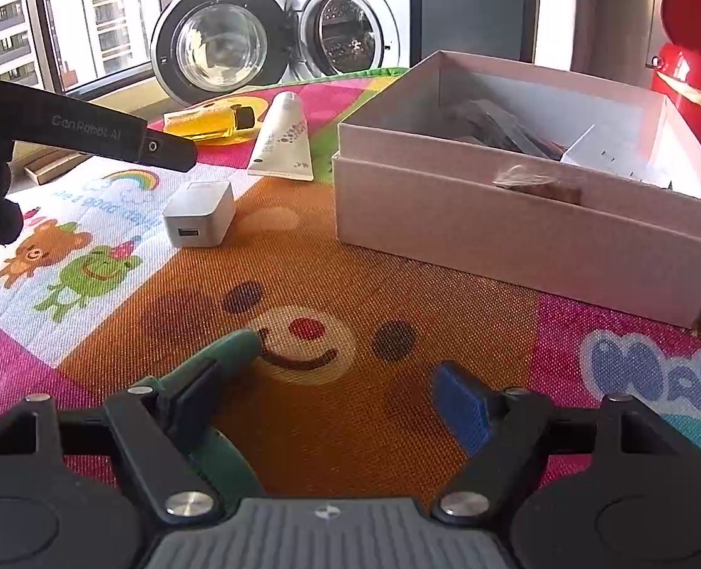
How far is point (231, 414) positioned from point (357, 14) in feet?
5.064

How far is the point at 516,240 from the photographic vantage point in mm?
209

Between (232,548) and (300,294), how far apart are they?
0.180 metres

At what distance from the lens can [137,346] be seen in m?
0.199

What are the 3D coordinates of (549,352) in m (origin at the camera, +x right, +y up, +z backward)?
(0.088, -0.031, -0.192)

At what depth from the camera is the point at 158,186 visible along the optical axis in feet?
1.032

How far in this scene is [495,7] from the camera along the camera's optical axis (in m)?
1.017

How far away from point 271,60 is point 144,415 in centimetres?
167.9

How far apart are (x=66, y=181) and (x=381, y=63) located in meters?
1.225

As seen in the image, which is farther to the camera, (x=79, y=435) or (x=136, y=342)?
(x=136, y=342)

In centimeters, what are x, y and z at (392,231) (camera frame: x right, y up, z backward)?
(2.1, 2.7, -23.8)

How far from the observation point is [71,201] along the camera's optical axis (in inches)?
11.80

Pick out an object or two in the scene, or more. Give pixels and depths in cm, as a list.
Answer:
- mat [352,274]: 23.6 cm

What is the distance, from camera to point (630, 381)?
0.175 metres

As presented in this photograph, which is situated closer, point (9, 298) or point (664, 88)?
point (9, 298)

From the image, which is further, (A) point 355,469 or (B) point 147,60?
(B) point 147,60

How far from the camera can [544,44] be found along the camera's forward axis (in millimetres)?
997

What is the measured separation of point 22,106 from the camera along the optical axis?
121 mm
